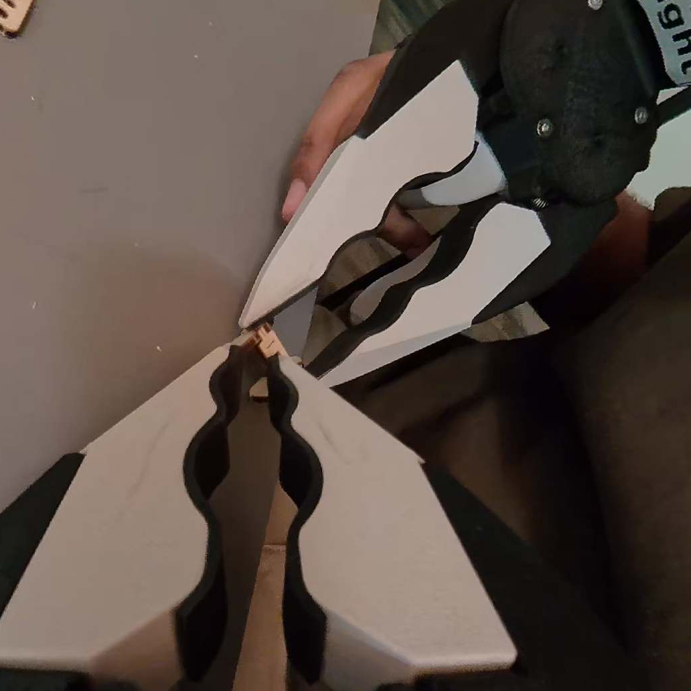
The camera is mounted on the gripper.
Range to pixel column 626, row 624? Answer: Looks like 176 mm.
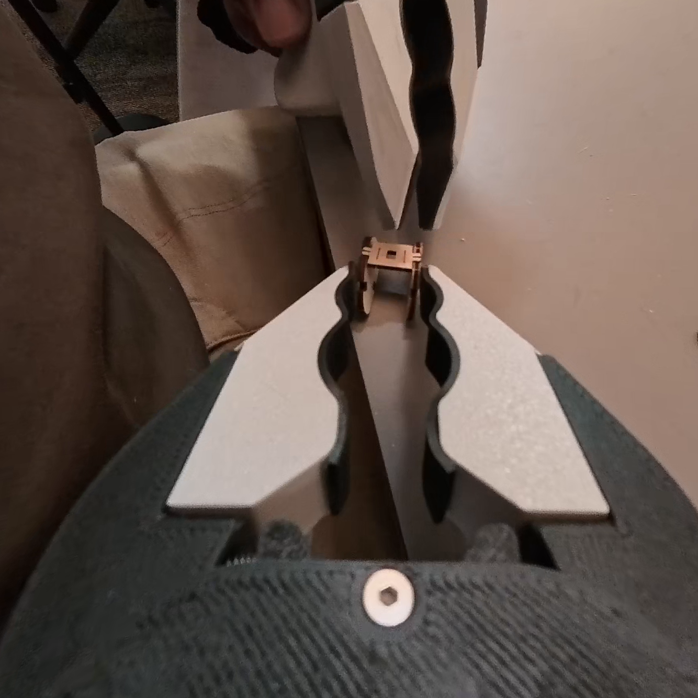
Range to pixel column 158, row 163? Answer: Looks like 268 mm.
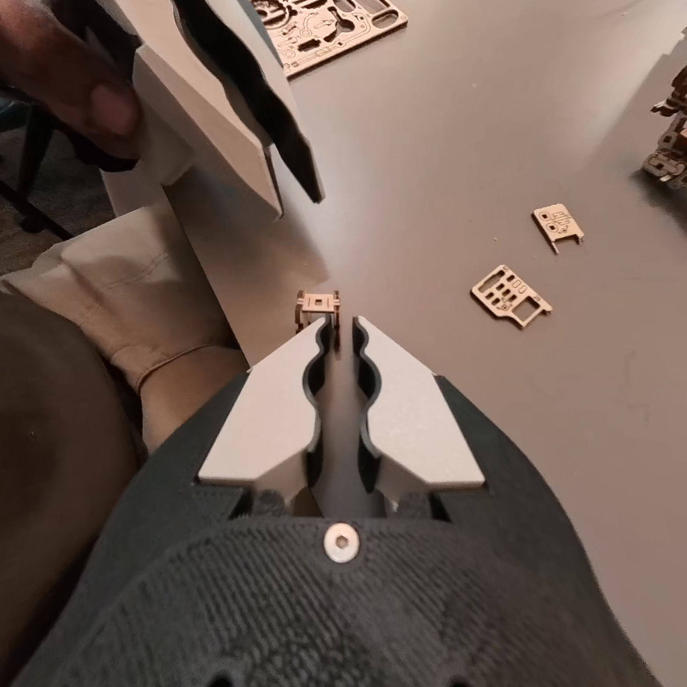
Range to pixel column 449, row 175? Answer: Looks like 194 mm.
